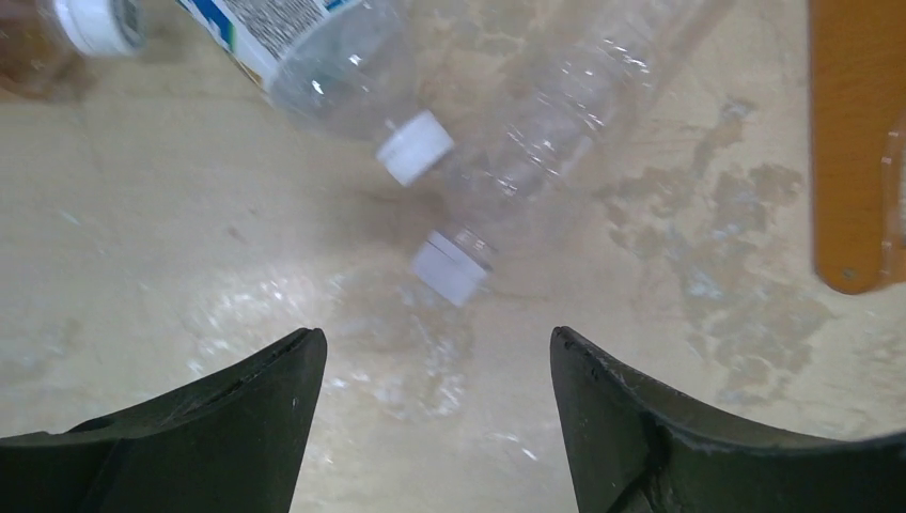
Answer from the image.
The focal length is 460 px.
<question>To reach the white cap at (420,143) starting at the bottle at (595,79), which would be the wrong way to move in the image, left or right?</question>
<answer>Right</answer>
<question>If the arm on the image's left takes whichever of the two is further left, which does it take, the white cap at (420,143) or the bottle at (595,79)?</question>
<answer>The white cap</answer>
